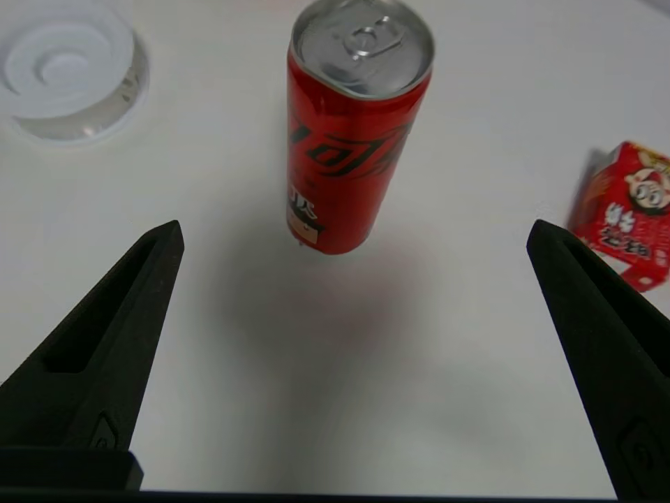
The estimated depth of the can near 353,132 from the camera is 0.173 m.
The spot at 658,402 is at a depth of 0.072 m.
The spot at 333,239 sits 0.271 m from the camera.
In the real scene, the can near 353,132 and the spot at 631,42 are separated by 0.352 m, point to point.
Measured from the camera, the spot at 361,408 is 0.261 m away.
